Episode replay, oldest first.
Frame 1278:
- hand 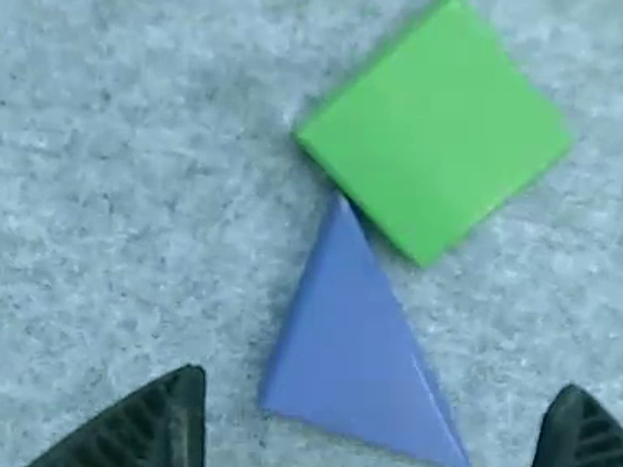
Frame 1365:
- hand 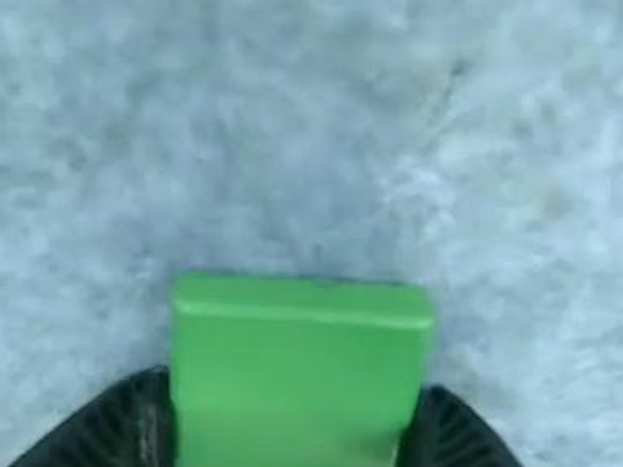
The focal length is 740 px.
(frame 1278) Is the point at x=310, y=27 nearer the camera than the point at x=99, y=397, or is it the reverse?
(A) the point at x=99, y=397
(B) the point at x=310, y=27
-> B
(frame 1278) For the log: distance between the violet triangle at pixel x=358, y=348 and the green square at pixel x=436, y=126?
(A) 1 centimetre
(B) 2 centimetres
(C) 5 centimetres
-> C
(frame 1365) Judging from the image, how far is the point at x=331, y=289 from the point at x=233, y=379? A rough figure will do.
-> 2 centimetres.
